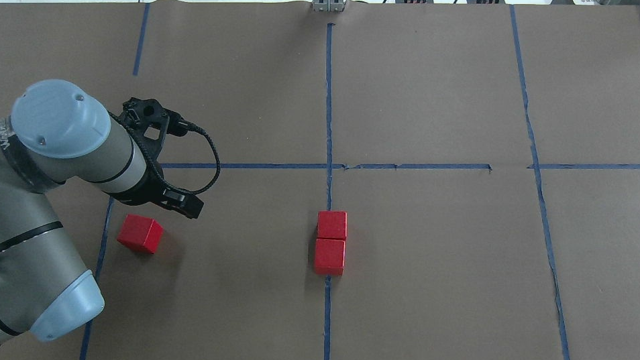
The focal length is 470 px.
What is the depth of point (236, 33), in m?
1.014
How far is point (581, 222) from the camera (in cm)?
85.9
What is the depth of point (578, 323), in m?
0.794
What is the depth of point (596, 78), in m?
0.976
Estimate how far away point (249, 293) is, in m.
0.811
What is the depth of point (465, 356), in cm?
77.4
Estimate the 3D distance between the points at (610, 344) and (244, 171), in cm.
71.2
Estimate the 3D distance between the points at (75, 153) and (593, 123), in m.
0.908
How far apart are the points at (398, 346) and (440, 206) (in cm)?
26.8
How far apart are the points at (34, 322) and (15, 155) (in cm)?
17.0
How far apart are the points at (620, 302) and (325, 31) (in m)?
0.782
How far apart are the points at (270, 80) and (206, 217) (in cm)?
32.2
